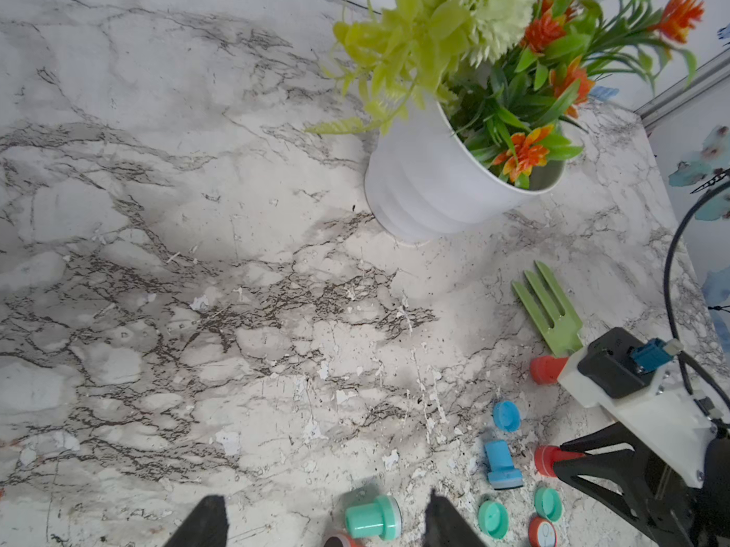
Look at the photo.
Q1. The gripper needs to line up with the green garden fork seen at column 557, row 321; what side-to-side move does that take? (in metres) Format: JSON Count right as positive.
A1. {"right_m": 0.260}

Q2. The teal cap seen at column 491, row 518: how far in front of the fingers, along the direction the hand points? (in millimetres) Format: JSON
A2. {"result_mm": 127}

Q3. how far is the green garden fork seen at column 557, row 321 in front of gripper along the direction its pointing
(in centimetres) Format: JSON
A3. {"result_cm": 27.6}

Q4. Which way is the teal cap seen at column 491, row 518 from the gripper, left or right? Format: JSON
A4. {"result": "right"}

